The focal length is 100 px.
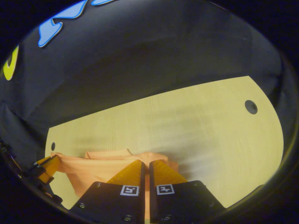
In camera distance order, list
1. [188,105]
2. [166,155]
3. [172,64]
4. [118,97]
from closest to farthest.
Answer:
[166,155] → [172,64] → [188,105] → [118,97]

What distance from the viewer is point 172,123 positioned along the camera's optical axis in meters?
0.259

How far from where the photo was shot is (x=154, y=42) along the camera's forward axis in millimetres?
189

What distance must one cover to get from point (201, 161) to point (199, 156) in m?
0.012

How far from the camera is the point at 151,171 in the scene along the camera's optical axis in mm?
98

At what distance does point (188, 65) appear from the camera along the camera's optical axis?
0.252 m

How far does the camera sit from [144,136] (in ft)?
0.846

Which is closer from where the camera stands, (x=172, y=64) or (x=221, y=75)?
(x=172, y=64)

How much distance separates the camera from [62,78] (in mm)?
219

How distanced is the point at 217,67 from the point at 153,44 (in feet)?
0.726

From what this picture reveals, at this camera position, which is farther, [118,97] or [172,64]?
[118,97]

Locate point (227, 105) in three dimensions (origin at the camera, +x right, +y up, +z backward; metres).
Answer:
(0.227, 0.024, -0.235)

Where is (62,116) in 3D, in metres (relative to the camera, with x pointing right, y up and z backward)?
(-0.437, -0.022, -0.373)

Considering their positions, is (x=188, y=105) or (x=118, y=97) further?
(x=118, y=97)

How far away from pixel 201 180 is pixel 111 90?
0.369 metres

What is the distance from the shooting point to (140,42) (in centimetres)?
18.6

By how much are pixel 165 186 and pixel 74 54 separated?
341 mm

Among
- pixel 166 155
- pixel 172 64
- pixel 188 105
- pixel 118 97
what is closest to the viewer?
pixel 166 155

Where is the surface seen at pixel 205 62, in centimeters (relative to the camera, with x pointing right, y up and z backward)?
(17.0, 17.1, -23.8)

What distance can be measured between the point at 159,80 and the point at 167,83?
0.029 metres

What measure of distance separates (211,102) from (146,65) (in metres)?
0.215

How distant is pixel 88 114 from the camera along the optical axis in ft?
1.267

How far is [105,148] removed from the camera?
26.2 cm
